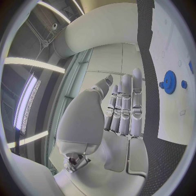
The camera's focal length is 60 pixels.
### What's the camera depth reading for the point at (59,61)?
1.39 meters

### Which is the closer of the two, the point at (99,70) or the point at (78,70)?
the point at (99,70)

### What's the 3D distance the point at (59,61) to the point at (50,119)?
1.45 meters

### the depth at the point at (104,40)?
1.02 meters

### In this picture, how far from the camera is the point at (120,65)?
1.13 meters

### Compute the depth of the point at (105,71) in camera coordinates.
1.21 meters

